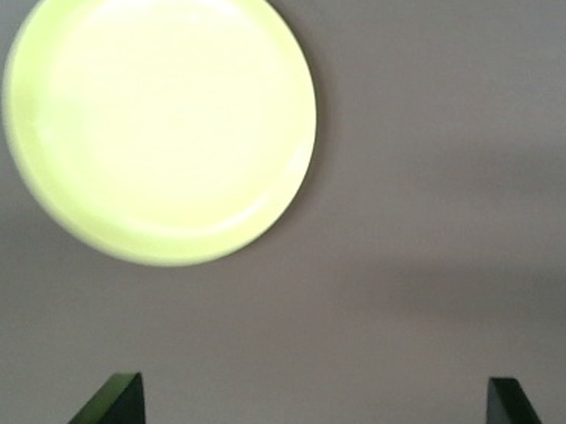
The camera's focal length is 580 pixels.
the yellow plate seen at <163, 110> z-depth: 37.1 centimetres
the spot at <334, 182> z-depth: 37.6 centimetres
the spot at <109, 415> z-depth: 13.8 centimetres
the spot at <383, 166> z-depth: 36.9 centimetres
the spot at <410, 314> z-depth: 39.2 centimetres
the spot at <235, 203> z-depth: 38.0 centimetres
